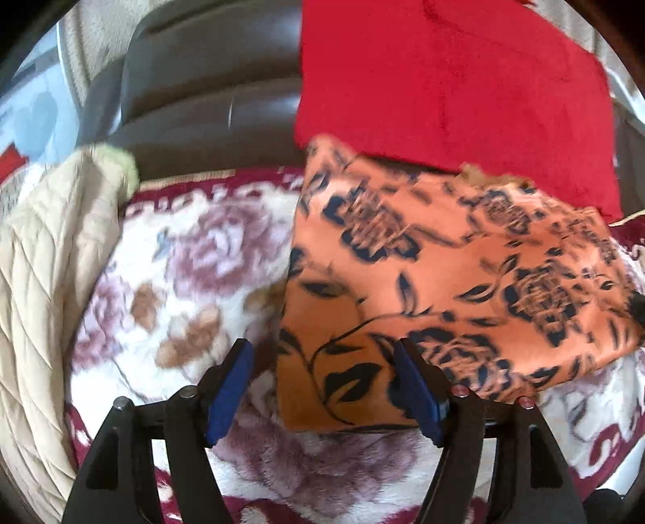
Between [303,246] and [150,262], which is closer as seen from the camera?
[303,246]

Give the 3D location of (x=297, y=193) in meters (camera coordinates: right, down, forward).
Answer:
(-0.028, -0.095, 0.268)

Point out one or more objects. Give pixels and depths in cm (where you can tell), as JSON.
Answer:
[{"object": "dark leather headboard", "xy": [210, 101], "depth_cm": 30.5}, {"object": "red folded cloth", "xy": [452, 89], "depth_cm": 27.4}, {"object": "beige quilted garment", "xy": [48, 274]}, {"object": "floral blanket", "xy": [182, 258], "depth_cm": 22.4}]

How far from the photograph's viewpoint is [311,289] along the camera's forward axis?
14.7cm

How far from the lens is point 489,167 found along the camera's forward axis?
315 mm

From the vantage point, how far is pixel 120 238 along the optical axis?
259 mm

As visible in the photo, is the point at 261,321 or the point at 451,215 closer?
the point at 261,321

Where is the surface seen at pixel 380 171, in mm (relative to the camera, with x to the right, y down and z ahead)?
(59, -107, 228)

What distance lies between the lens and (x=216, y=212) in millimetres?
265

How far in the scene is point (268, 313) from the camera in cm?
18.1

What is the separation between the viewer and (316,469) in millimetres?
115

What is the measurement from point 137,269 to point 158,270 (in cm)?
3.8

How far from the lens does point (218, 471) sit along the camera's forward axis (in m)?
0.112

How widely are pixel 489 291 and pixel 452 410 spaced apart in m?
0.123

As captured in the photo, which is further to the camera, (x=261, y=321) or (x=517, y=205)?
(x=517, y=205)

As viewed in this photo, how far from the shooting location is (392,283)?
156 millimetres

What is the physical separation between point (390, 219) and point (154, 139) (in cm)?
43.4

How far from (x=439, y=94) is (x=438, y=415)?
42.5 centimetres
